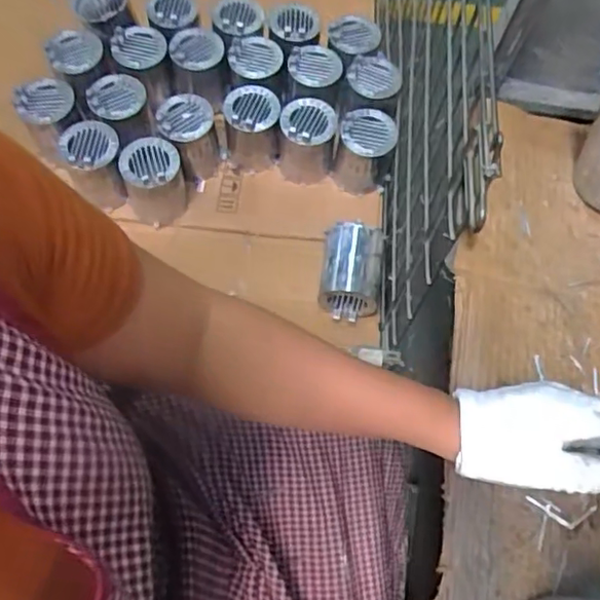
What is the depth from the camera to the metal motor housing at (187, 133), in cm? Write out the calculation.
Edge pixels: (171, 96), (217, 173)
Actual size across the line of sight ≈ 14.6 cm
Size in pixels = √((217 - 171)² + (173 - 96)²) = 90 px
Focal length ≈ 610 px
Depth = focal length · actual size / size in pixels = 610 · 14.6 / 90 = 99.0 cm
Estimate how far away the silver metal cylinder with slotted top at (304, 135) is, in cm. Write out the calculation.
Edge pixels: (308, 97), (308, 184)
Actual size across the line of sight ≈ 14.2 cm
Size in pixels = 184 - 97 = 87 px
Depth = focal length · actual size / size in pixels = 610 · 14.2 / 87 = 99.6 cm
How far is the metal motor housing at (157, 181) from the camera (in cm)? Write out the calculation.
Edge pixels: (153, 136), (153, 225)
Actual size across the line of sight ≈ 13.9 cm
Size in pixels = 225 - 136 = 89 px
Depth = focal length · actual size / size in pixels = 610 · 13.9 / 89 = 95.3 cm
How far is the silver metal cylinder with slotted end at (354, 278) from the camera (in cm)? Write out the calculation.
Edge pixels: (359, 222), (349, 321)
Actual size across the line of sight ≈ 15.0 cm
Size in pixels = √((359 - 349)² + (321 - 222)²) = 100 px
Depth = focal length · actual size / size in pixels = 610 · 15.0 / 100 = 91.5 cm
